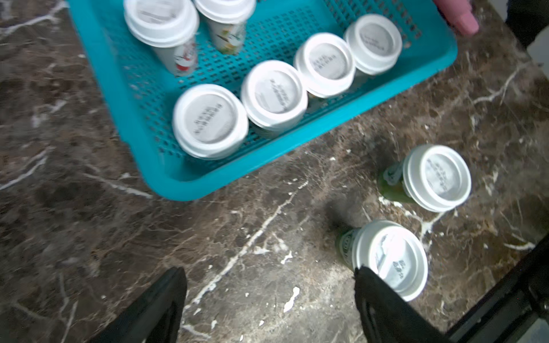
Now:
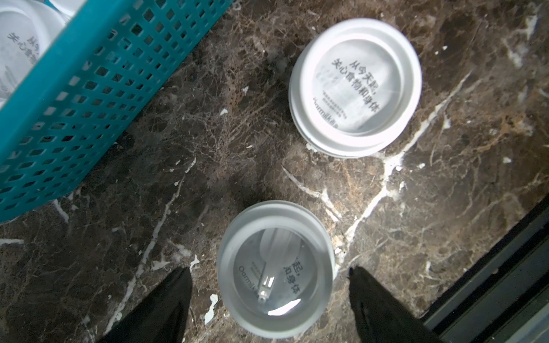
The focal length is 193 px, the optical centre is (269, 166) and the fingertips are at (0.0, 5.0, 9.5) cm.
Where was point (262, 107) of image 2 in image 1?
[356, 165]
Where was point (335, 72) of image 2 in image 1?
[428, 164]
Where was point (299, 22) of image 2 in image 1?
[384, 127]
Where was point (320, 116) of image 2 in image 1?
[426, 180]
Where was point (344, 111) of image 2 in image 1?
[432, 184]
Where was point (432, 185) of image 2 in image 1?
[447, 248]
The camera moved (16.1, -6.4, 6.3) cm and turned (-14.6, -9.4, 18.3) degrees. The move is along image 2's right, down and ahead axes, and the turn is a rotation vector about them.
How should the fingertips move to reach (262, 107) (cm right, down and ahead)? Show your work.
Same point in image 1: (356, 165)
Lens distortion: small
Without the rotation = (356, 165) rotated by (14.6, 9.4, -18.3) degrees = (389, 75)
Parallax in x = 389 - 262 = 127 px
Pixels from centre = 389 - 269 = 120 px
Depth = (focal length × move right - pixels from centre × move ahead) / parallax = (193 × 16.1 - 120 × 6.3) / 127 = (3107.3 - 756) / 127 = 2351.3 / 127 = 18.5 cm
Right of the camera ≈ -0.7 cm
Down from the camera ≈ -5.3 cm
From the fingertips = (right, down, depth) - fingertips = (-0.7, -5.3, 18.5) - (0.0, 5.0, 9.5) = (-0.7, -10.3, 9.0) cm
Between the fingers? no
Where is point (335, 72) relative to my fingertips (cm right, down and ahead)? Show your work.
Same point in image 1: (428, 164)
Lens distortion: small
Without the rotation = (428, 164) rotated by (14.6, 9.4, -18.3) degrees = (486, 39)
Parallax in x = 486 - 335 = 151 px
Pixels from centre = 486 - 269 = 217 px
Depth = (focal length × move right - pixels from centre × move ahead) / parallax = (193 × 16.1 - 217 × 6.3) / 151 = (3107.3 - 1367.1) / 151 = 1740.2 / 151 = 11.5 cm
Right of the camera ≈ 3.9 cm
Down from the camera ≈ -5.3 cm
From the fingertips = (right, down, depth) - fingertips = (3.9, -5.3, 11.5) - (0.0, 5.0, 9.5) = (3.9, -10.3, 2.0) cm
Between the fingers? no
